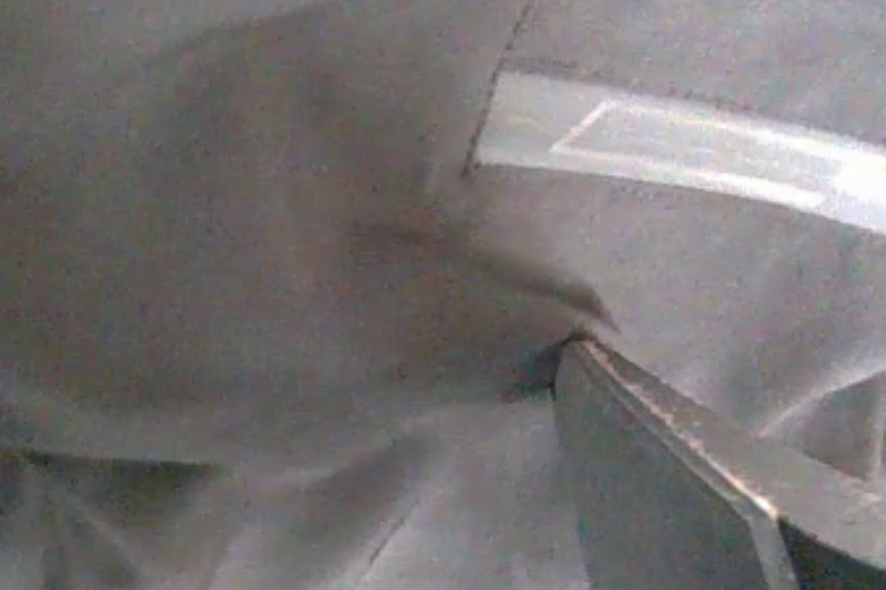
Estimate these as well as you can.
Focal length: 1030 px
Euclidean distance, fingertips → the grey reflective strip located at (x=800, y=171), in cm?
7.9 cm
